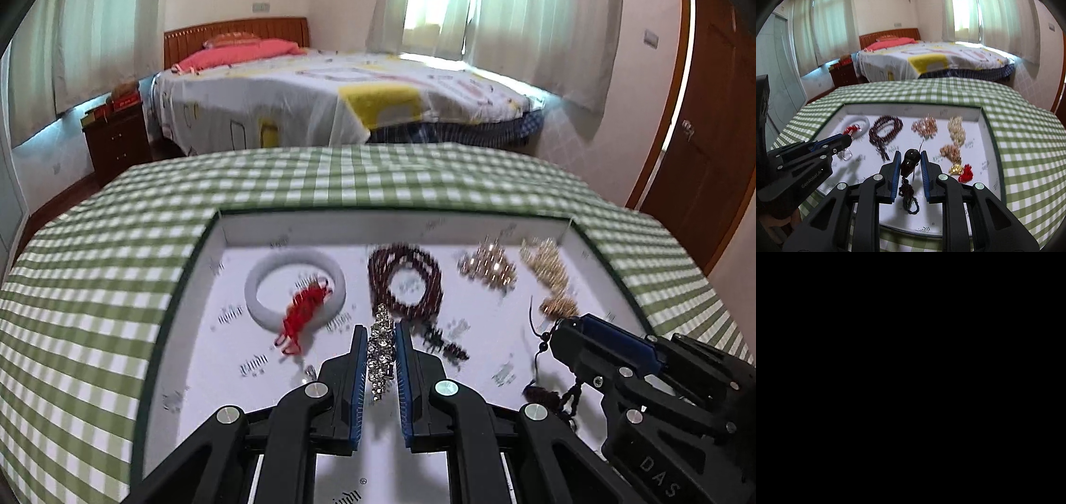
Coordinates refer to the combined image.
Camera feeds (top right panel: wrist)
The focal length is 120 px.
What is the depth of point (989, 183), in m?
0.125
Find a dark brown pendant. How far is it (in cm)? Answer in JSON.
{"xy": [910, 162], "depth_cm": 11.4}
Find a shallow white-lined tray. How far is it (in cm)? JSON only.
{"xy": [911, 108], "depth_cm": 24.3}
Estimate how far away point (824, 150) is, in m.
0.101
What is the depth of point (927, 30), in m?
1.944
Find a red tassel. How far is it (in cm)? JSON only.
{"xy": [966, 175], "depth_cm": 13.7}
